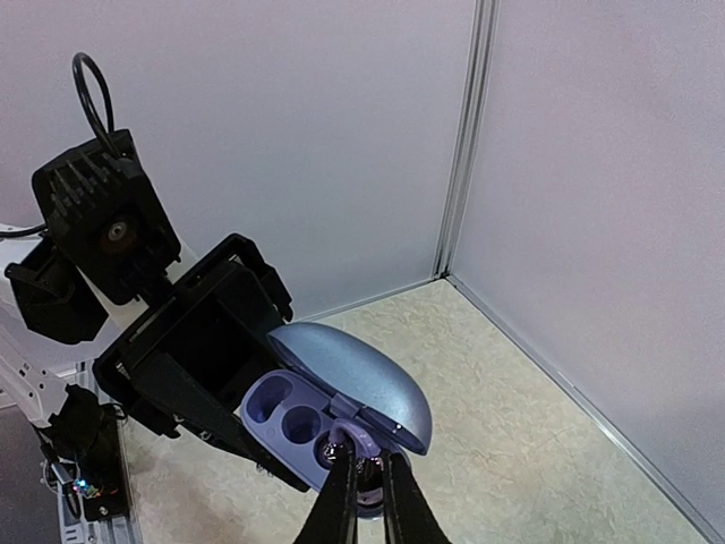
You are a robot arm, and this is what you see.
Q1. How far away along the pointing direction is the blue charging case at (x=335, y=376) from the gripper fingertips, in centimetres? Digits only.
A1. 1.8

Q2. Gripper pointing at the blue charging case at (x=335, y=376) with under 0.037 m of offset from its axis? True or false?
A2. True.

